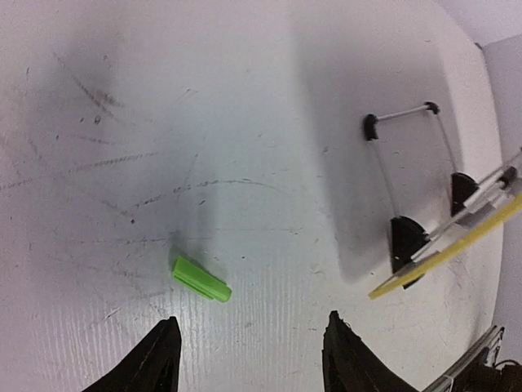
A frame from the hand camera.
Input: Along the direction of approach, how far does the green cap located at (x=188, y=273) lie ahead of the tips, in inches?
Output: Around 2.5in forward.
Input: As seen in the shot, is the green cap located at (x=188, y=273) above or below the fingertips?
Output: In the shot, the green cap located at (x=188, y=273) is above the fingertips.
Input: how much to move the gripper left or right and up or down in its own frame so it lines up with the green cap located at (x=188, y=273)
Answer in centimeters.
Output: Shift 4.1cm to the left and 2.9cm down.
